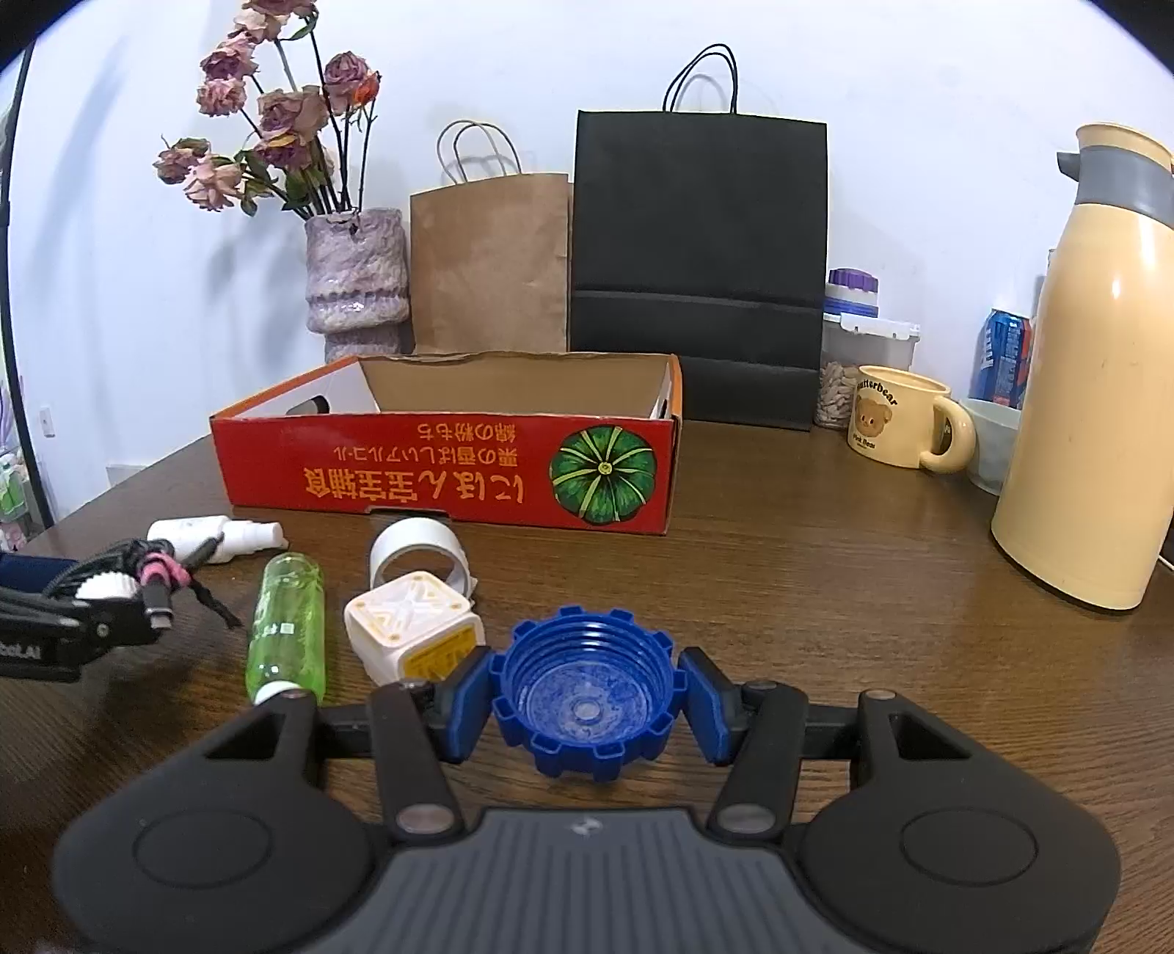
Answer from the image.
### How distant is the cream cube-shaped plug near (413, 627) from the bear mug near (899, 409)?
433mm or so.

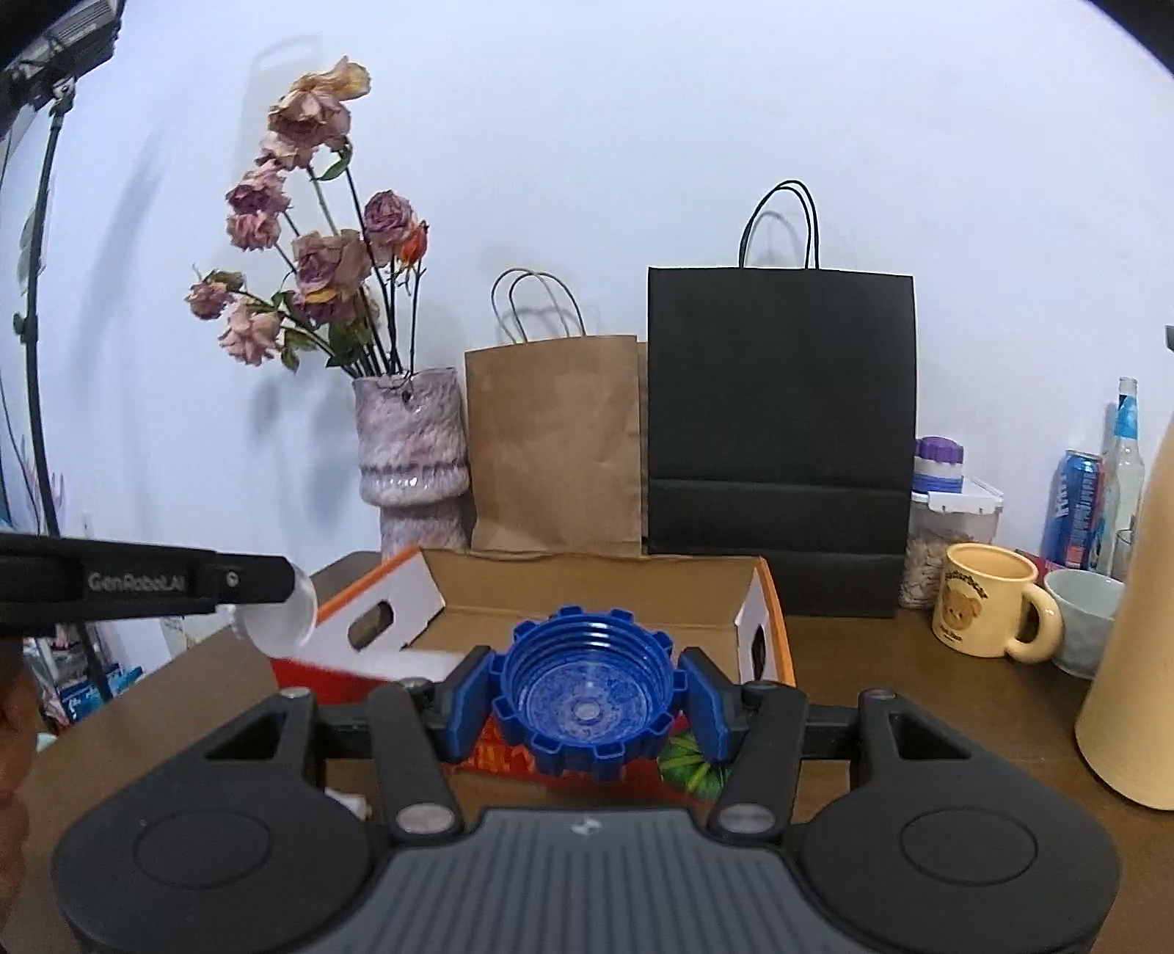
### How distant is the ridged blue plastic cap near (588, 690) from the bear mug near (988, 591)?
411mm or so.

